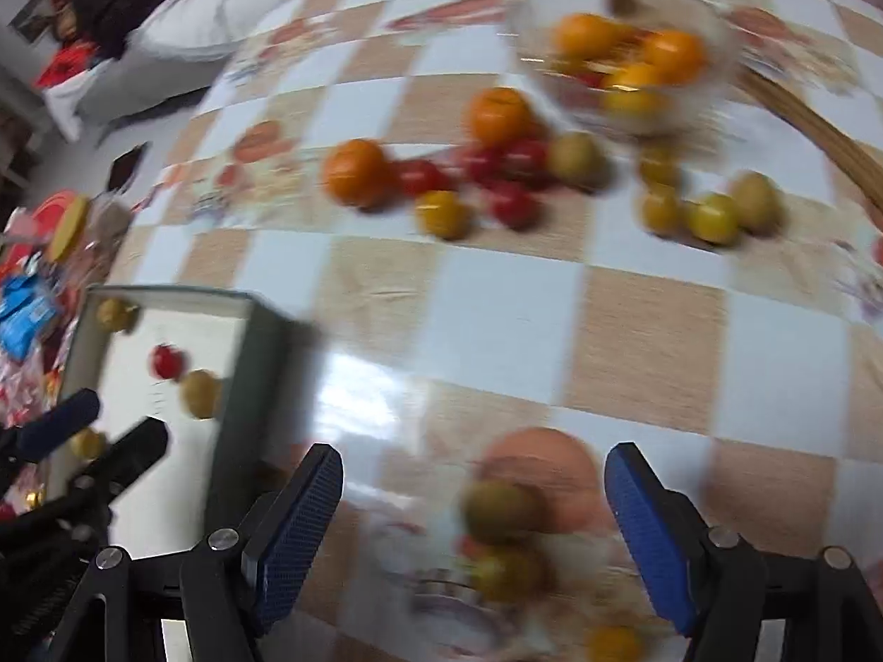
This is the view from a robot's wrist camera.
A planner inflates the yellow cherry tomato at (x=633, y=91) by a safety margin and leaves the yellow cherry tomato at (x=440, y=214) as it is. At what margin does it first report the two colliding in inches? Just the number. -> 3.0
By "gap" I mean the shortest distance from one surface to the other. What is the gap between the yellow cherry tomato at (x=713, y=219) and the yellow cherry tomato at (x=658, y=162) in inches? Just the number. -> 0.6
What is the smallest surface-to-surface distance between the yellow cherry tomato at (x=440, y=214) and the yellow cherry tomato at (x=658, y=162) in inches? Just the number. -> 3.2
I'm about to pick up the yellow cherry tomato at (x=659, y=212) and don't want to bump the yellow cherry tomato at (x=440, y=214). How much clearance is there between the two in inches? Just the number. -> 3.1
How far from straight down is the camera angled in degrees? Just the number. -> 25
